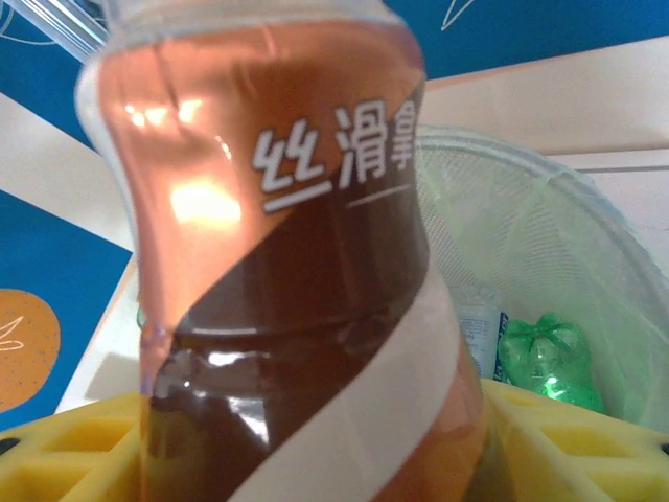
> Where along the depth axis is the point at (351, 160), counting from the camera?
About 6 centimeters from the camera.
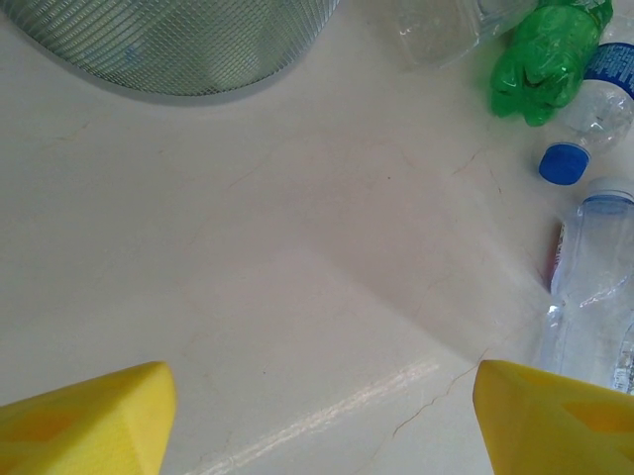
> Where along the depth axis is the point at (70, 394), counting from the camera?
About 7 centimeters from the camera.
